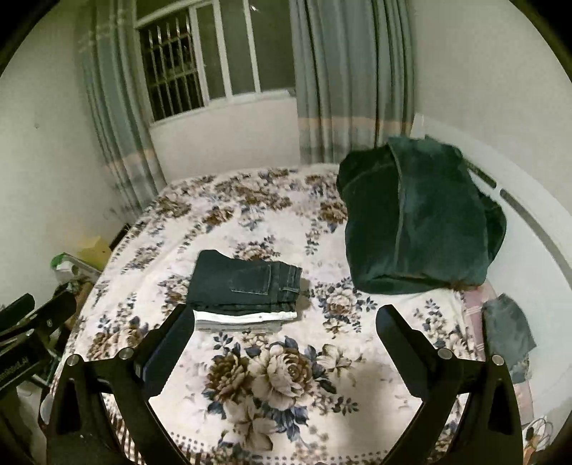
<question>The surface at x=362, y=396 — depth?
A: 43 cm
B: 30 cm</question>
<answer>A: 43 cm</answer>
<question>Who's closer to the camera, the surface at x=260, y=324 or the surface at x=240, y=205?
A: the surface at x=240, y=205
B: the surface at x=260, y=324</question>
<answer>B: the surface at x=260, y=324</answer>
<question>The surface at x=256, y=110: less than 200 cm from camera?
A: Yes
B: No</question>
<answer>A: Yes</answer>
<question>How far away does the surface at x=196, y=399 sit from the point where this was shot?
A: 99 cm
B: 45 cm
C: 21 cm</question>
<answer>B: 45 cm</answer>
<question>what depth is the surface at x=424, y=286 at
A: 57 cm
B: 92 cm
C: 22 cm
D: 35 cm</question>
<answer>A: 57 cm</answer>
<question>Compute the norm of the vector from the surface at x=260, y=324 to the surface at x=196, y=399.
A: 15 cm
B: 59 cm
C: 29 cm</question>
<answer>C: 29 cm</answer>
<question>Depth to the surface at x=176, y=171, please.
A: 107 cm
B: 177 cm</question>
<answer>B: 177 cm</answer>
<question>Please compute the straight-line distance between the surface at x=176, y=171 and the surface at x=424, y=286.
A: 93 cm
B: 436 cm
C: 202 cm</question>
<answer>C: 202 cm</answer>
